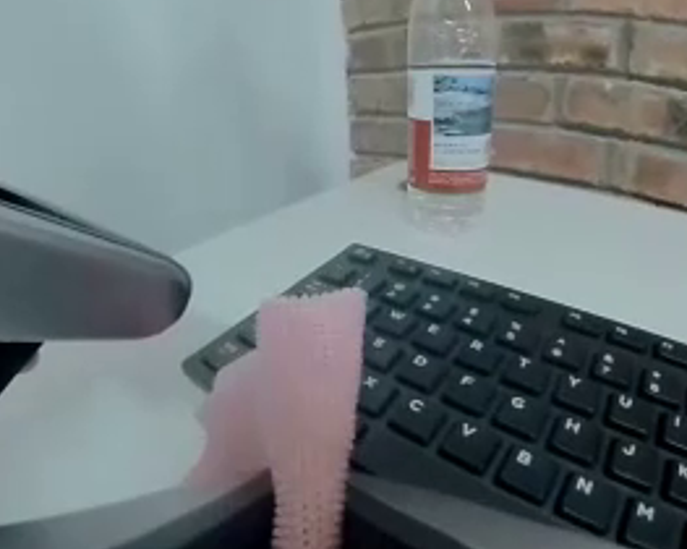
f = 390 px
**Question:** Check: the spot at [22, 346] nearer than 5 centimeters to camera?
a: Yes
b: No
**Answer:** b

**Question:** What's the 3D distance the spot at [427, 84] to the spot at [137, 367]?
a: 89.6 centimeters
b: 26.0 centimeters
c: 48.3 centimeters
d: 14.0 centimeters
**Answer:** b

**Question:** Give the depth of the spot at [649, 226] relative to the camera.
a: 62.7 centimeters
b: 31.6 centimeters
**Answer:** b

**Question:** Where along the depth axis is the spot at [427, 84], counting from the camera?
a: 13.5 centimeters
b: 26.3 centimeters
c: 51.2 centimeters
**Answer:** b

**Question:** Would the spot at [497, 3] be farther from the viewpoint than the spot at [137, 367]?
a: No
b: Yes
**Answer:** b

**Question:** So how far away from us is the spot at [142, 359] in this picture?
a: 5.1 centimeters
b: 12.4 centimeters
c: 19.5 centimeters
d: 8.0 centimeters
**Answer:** c

